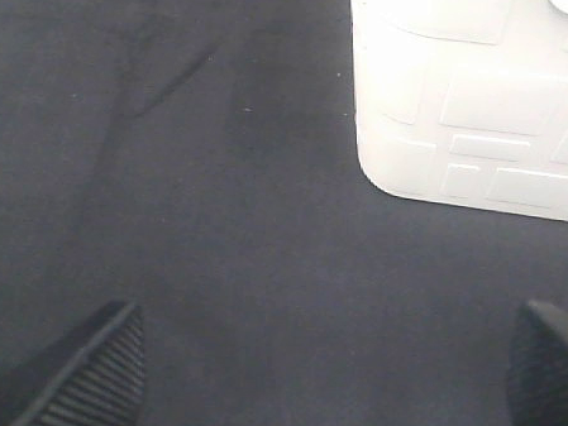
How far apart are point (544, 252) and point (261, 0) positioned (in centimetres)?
26.3

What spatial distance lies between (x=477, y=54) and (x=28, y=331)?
25.8cm

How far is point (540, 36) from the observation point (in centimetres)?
22.9

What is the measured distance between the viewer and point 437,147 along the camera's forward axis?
30.8 cm

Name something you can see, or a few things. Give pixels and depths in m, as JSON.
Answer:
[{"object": "white bin", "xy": [540, 65], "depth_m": 0.242}]

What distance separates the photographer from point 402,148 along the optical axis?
0.32 metres

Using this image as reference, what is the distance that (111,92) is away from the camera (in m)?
0.42

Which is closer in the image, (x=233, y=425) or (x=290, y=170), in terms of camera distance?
(x=233, y=425)

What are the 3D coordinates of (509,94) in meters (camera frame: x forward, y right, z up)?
(0.261, 0.095, 0.050)

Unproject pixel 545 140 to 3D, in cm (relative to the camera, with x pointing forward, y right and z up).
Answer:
(28.6, 12.1, 3.3)

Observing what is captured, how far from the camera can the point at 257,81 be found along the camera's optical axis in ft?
1.37

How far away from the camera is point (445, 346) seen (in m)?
0.32

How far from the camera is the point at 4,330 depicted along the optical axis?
13.40 inches

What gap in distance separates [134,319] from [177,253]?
0.24m

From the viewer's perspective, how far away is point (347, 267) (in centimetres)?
34.6

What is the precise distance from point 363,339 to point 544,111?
0.469 feet

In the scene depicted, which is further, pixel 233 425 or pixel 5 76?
pixel 5 76

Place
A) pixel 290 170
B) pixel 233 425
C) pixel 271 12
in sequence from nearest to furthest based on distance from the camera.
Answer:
pixel 233 425
pixel 290 170
pixel 271 12
